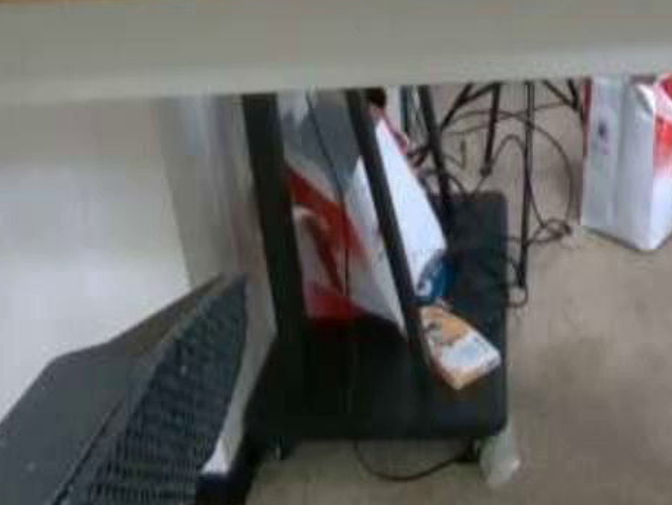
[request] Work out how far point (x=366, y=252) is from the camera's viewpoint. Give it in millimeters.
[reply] 1221 mm
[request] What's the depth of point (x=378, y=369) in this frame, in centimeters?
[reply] 121.9 cm
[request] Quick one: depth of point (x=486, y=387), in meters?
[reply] 1.136 m
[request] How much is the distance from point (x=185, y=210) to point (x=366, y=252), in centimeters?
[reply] 30.8 cm
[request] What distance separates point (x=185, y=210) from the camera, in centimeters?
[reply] 106.3 cm
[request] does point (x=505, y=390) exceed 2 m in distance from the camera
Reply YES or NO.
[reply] NO
